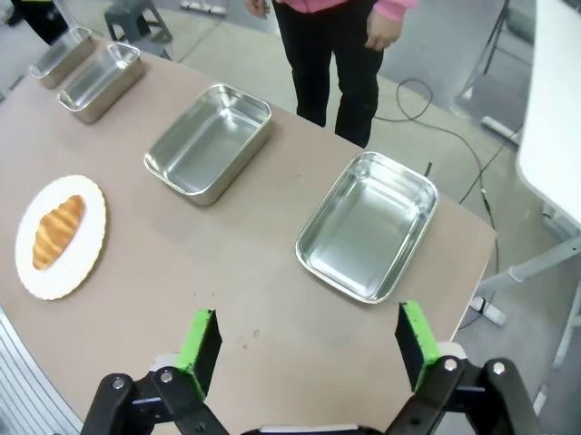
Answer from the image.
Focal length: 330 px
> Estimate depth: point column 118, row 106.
22.2 inches
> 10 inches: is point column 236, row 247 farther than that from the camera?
yes
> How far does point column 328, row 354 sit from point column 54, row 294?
16.5 inches
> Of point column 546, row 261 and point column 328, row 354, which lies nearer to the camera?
point column 328, row 354
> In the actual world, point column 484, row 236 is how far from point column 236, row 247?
14.0 inches
